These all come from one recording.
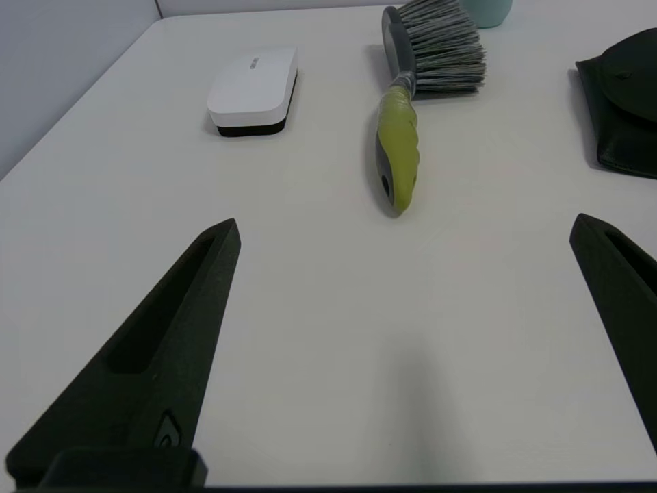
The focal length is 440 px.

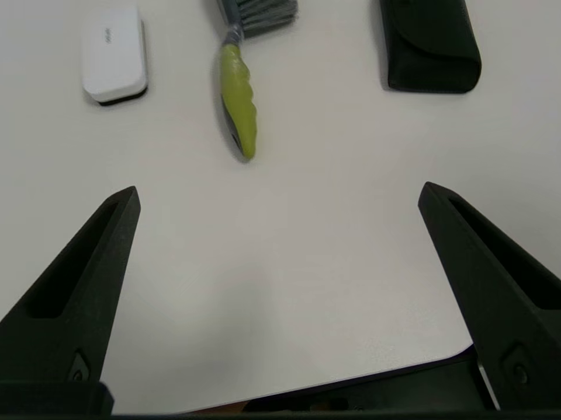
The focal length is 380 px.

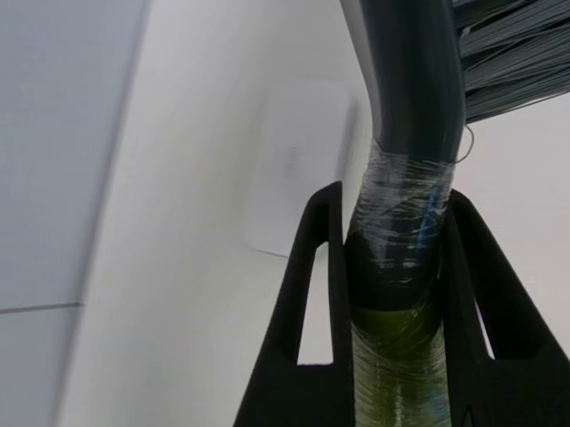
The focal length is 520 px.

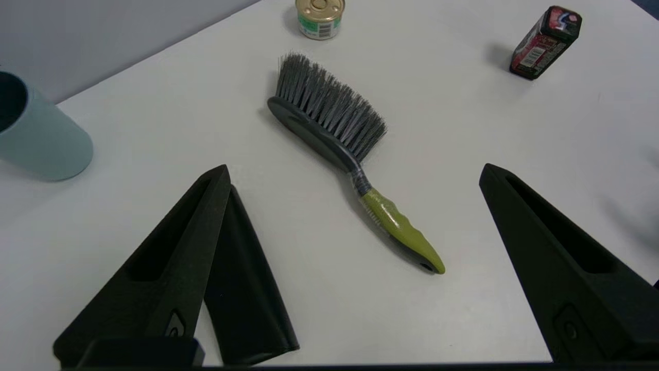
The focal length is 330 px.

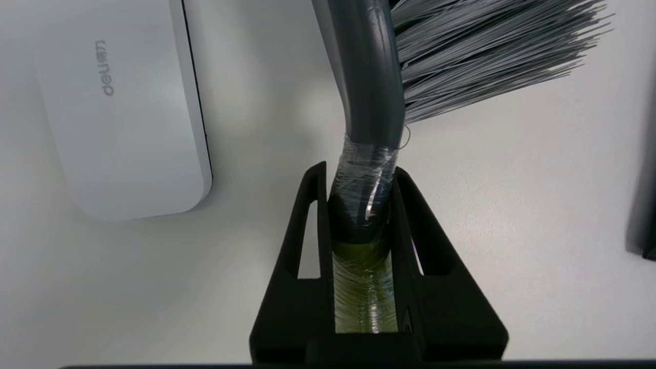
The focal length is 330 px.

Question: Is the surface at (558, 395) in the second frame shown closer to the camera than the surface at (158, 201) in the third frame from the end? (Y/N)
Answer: Y

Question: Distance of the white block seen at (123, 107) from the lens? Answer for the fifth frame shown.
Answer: 144 millimeters

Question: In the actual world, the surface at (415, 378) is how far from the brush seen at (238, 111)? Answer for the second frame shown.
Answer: 241 millimeters

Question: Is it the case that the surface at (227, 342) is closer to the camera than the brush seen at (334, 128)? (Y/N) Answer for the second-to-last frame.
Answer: Y

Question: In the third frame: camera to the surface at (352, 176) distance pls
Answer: 381 millimeters

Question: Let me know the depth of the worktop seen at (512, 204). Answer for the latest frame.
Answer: 183 millimeters

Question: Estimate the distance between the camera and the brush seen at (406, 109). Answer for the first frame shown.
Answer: 303 millimeters

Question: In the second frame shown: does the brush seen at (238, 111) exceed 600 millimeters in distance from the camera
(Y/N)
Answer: N

